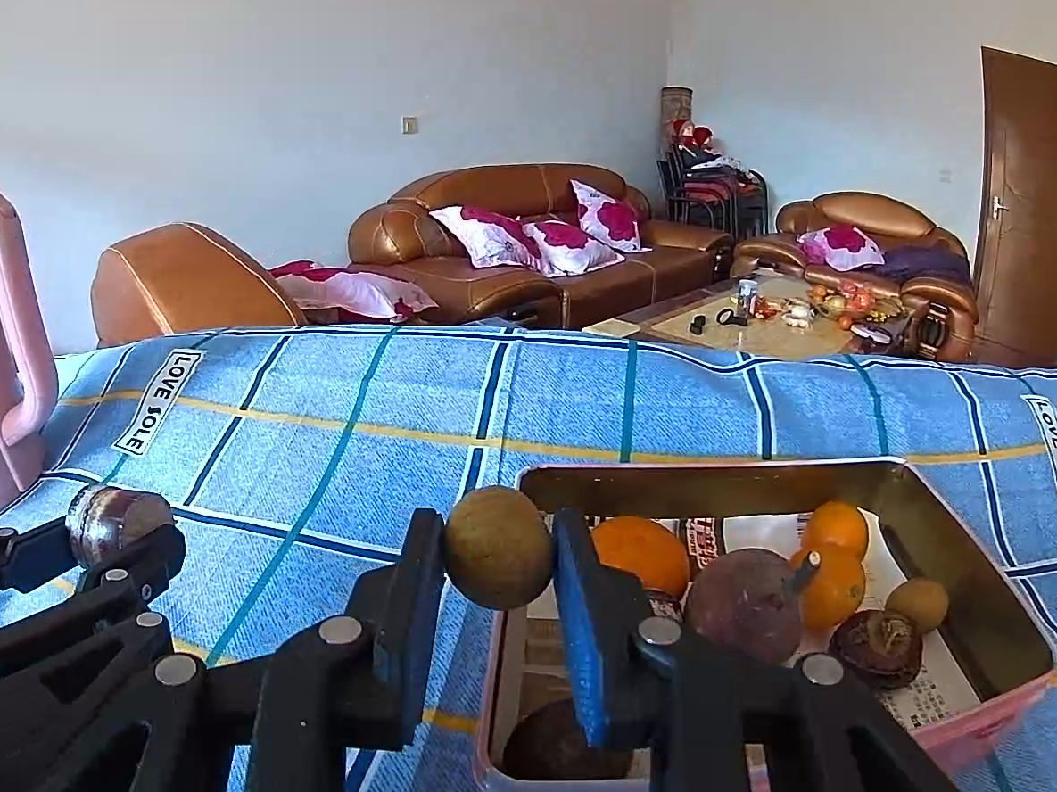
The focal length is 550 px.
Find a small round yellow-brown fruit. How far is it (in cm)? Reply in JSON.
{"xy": [498, 548], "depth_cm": 10.8}
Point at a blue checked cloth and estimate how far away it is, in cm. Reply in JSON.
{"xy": [300, 447], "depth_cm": 30.7}
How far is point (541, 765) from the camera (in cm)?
12.9
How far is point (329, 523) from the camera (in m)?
0.27
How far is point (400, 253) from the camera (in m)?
2.29
